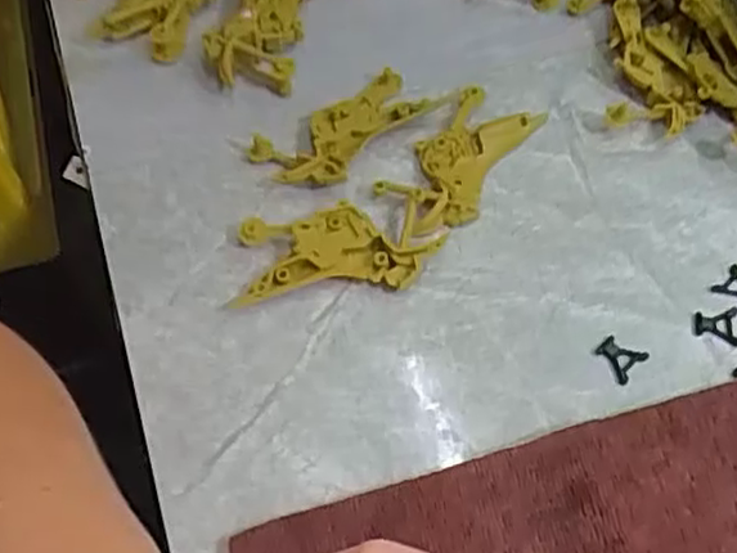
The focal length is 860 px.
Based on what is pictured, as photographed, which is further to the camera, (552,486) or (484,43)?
(484,43)

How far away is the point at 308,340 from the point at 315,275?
0.109 ft

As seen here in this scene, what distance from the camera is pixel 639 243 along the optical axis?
43.5 cm

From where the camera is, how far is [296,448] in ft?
1.276

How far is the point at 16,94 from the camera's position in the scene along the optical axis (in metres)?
0.670

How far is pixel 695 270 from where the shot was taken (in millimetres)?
423

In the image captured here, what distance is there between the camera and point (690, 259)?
0.428 meters

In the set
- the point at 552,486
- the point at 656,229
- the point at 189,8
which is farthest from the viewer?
the point at 189,8

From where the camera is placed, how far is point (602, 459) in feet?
1.192

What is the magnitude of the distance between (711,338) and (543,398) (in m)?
0.089

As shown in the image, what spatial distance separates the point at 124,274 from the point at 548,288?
0.212 m

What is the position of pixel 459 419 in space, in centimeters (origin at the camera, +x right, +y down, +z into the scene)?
(4.2, 6.5, 38.9)

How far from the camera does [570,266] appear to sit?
1.404 ft

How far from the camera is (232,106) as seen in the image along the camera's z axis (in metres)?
0.515

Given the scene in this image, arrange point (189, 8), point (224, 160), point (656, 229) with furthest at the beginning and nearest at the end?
1. point (189, 8)
2. point (224, 160)
3. point (656, 229)

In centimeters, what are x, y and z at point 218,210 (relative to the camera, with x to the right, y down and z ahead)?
(-7.8, -3.4, 46.1)

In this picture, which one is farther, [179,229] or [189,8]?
[189,8]

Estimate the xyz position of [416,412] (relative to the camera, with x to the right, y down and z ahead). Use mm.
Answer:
(22, 62, 390)

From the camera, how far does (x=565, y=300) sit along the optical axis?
16.47 inches

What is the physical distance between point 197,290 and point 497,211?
0.516ft

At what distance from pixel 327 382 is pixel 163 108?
212 mm

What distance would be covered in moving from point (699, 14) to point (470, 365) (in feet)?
0.793

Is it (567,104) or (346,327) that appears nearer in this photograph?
(346,327)
